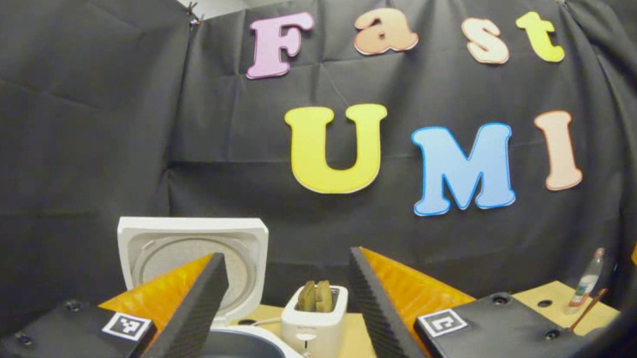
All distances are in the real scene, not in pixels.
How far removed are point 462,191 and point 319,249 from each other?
0.50 m

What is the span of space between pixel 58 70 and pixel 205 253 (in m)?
0.78

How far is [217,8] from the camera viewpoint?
6.961 feet

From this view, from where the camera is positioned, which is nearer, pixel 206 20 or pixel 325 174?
pixel 325 174

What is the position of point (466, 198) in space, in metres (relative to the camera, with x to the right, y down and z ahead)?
(0.455, 0.085, 0.757)

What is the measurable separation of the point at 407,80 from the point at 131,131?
102.0 centimetres

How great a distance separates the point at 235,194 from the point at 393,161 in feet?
1.82

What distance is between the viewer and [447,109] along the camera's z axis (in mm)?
787

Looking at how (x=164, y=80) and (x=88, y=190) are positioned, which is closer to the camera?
(x=88, y=190)

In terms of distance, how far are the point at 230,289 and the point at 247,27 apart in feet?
3.85

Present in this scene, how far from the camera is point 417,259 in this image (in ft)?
2.63

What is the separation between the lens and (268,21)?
3.279 ft

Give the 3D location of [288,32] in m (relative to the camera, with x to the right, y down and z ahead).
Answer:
(-0.114, -0.686, 0.973)

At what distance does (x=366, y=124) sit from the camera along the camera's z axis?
85.9 centimetres

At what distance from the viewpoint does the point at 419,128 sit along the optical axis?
2.676 feet

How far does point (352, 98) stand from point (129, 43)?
0.91 meters

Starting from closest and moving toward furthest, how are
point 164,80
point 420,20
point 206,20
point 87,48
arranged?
point 87,48
point 420,20
point 164,80
point 206,20

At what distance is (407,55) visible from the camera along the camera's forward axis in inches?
32.84

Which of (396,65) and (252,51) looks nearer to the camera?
(396,65)

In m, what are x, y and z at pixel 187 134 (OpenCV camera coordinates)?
(-0.543, -0.199, 1.021)

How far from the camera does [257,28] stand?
1.01 meters

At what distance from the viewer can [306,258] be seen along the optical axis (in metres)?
0.89

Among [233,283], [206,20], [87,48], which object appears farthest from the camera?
[206,20]
